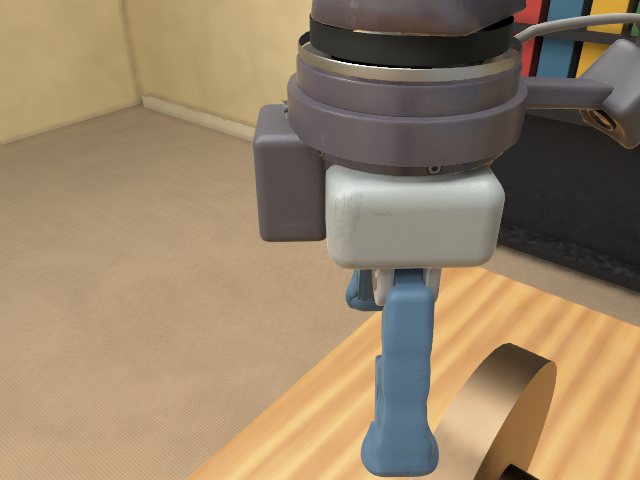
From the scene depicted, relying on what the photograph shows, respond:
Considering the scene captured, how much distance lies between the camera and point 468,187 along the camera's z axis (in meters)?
0.146

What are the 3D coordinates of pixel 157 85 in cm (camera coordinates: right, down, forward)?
(-124.1, -118.0, 426.6)

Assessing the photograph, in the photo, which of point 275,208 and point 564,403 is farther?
point 564,403

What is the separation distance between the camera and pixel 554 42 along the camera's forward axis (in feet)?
7.042

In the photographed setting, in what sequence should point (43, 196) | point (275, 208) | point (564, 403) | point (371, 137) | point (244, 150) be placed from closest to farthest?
point (371, 137) < point (275, 208) < point (564, 403) < point (43, 196) < point (244, 150)

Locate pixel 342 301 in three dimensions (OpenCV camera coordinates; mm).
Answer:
(92, 251, 2283)

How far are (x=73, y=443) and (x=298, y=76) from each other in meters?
1.839

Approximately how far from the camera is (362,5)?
0.129m

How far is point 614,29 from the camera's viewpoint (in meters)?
2.002

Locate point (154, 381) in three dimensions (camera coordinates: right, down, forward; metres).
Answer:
(-0.567, 0.485, 1.916)

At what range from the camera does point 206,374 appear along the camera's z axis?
194.2 centimetres

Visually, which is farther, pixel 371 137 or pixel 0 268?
pixel 0 268

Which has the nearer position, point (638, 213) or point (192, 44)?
point (638, 213)

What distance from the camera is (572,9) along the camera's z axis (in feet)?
6.760

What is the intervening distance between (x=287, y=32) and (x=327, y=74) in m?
3.317

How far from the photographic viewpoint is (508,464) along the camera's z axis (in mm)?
382

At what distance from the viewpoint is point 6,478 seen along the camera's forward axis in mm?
1601

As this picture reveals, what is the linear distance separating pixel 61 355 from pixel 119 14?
3009 millimetres

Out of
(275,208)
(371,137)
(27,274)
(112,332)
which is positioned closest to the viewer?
(371,137)

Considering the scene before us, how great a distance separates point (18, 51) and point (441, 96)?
4.240m

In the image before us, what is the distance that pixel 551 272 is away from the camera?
244.2 cm

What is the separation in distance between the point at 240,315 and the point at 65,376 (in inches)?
25.78

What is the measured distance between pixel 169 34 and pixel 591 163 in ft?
9.626
